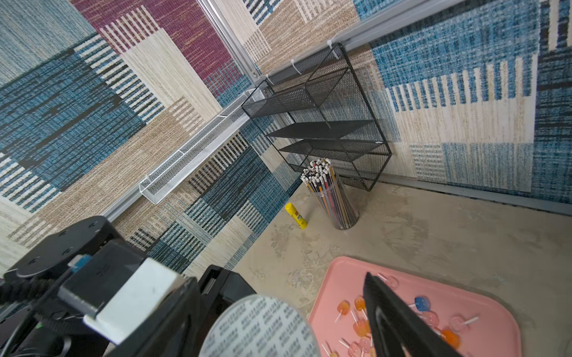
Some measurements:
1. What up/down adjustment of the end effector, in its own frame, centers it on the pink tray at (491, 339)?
23.6 centimeters down
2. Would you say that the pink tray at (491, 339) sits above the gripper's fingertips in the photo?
no
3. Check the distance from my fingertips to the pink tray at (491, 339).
39.4 centimeters
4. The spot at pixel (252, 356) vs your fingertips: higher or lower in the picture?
lower
